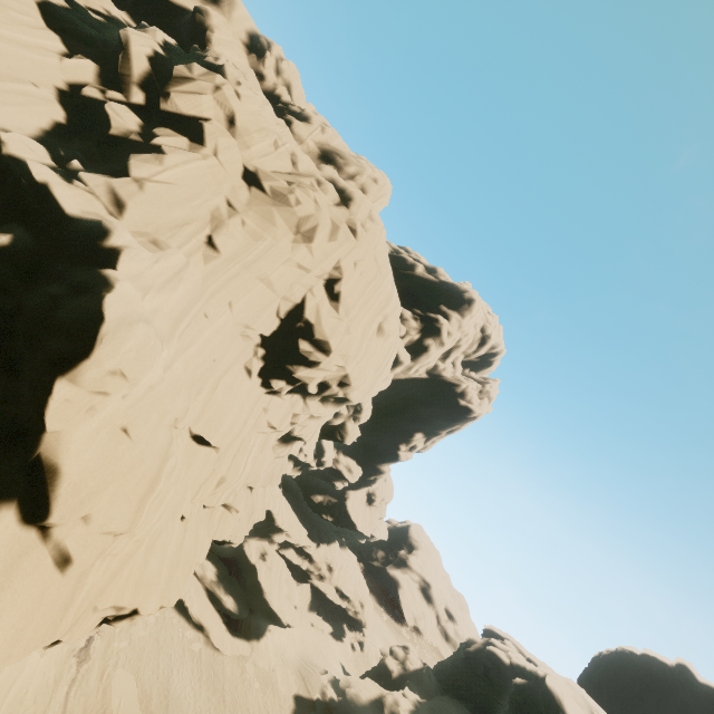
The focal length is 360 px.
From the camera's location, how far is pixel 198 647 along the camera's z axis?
30.3 metres

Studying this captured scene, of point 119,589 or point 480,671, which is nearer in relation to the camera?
point 119,589

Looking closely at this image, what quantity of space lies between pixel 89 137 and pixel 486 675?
58.4m

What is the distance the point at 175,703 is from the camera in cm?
2580

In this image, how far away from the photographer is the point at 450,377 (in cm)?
4612

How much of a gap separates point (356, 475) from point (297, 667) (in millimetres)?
20995

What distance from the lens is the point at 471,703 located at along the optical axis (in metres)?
38.2

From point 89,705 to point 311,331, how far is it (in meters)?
27.6

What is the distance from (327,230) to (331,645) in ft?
186

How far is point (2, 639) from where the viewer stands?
17.2 ft

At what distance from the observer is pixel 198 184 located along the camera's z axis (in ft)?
42.1

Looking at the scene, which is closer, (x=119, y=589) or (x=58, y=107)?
(x=119, y=589)

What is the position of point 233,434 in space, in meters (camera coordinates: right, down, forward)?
(-5.31, 3.34, 15.39)

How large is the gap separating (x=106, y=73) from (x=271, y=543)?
4398 centimetres

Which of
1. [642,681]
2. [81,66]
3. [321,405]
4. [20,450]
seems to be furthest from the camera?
[642,681]

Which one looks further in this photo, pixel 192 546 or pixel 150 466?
pixel 192 546

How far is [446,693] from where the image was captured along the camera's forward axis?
40.0 meters

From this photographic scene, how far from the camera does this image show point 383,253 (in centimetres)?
2214

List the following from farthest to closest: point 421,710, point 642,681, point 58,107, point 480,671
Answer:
point 642,681
point 480,671
point 421,710
point 58,107

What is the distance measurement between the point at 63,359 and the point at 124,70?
1536 cm

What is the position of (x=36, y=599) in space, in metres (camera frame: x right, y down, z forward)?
(-5.26, 3.98, 5.86)

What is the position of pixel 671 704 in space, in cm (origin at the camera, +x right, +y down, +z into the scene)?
(3763, 4164, 4278)

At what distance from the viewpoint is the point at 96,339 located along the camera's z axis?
218 inches
